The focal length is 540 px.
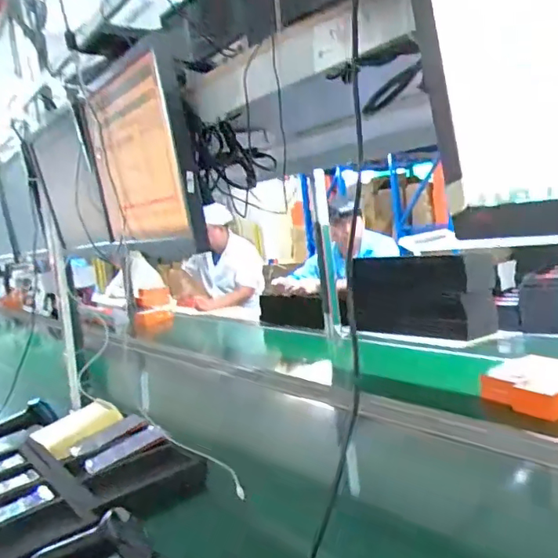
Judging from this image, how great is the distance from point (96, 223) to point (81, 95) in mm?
257

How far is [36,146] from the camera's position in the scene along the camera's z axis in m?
1.201

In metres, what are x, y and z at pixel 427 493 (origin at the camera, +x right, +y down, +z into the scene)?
(0.594, 0.858, 2.155)

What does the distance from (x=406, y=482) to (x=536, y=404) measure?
1.100m

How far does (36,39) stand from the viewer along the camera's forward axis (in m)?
1.226

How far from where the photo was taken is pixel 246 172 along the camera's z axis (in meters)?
0.921

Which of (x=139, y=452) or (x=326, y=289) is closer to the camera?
(x=139, y=452)

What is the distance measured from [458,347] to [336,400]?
537 millimetres

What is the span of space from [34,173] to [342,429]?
144.2 cm

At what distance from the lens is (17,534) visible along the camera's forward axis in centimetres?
96.3

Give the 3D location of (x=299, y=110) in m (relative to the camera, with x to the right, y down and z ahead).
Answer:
(0.057, -0.463, 1.483)

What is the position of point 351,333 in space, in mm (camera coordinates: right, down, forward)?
(275, 207, 2042)

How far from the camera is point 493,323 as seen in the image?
1795mm

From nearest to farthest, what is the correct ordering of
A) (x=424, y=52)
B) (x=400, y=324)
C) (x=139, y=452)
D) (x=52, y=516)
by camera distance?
(x=424, y=52) < (x=52, y=516) < (x=139, y=452) < (x=400, y=324)

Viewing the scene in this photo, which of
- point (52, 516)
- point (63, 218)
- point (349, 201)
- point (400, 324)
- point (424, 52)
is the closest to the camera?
point (424, 52)

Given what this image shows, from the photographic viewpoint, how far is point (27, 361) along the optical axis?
1623 millimetres

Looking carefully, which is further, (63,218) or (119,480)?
(63,218)

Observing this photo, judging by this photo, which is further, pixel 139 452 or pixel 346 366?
pixel 346 366

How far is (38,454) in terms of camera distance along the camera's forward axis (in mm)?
1164

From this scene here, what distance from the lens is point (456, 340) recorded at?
69.75 inches

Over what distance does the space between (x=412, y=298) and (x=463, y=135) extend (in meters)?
1.395

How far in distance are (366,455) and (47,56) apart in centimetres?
169.8

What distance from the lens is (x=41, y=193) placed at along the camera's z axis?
127.8 centimetres
